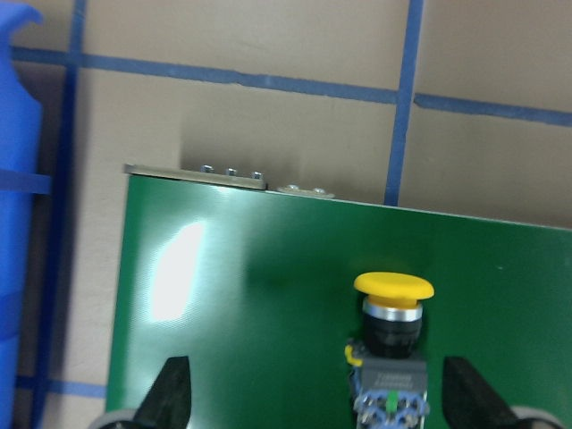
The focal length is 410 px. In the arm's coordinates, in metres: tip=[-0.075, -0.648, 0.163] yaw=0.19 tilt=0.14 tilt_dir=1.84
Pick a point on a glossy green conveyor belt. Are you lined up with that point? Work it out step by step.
Glossy green conveyor belt: pixel (237, 276)
Where the gripper would land: (313, 320)
Error right in the picture ≈ -0.042 m
Error up in the picture ≈ 0.025 m
Picture right, in the arm's axes = (cos(yaw), sin(yaw)) = (cos(0.19), sin(0.19)) = (0.982, 0.189)
Picture up, in the arm's axes = (-sin(yaw), cos(yaw)) = (-0.189, 0.982)
Move = error right × picture right + error up × picture up = -0.042 × (0.982, 0.189) + 0.025 × (-0.189, 0.982) = (-0.046, 0.017) m
New position = tip + move = (-0.075, -0.648) + (-0.046, 0.017) = (-0.121, -0.631) m
Distance to move = √((-0.046)² + 0.017²) = 0.049 m
Lined up (within 0.02 m)? 0.049 ≥ 0.02, so no
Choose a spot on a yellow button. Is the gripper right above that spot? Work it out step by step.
Yellow button: pixel (390, 290)
Where the gripper would land: (313, 320)
Error right in the picture ≈ 0.042 m
Error up in the picture ≈ 0.017 m
Picture right, in the arm's axes = (cos(yaw), sin(yaw)) = (cos(0.19), sin(0.19)) = (0.982, 0.189)
Picture up, in the arm's axes = (-sin(yaw), cos(yaw)) = (-0.189, 0.982)
Move = error right × picture right + error up × picture up = 0.042 × (0.982, 0.189) + 0.017 × (-0.189, 0.982) = (0.038, 0.025) m
New position = tip + move = (-0.075, -0.648) + (0.038, 0.025) = (-0.037, -0.623) m
Distance to move = √(0.038² + 0.025²) = 0.045 m
Lined up (within 0.02 m)? 0.045 ≥ 0.02, so no
